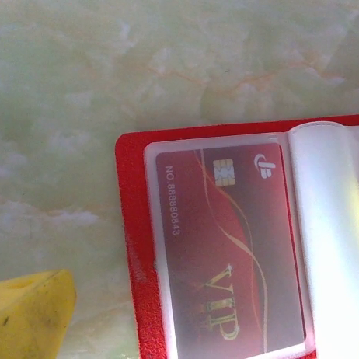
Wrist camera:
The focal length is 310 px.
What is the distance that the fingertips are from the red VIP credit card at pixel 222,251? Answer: 2.8 centimeters in a straight line.
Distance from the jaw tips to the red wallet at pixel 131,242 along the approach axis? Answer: 2.2 centimeters in the pointing direction.
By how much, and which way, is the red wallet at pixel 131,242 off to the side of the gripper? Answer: Should be 3.7 centimeters left.
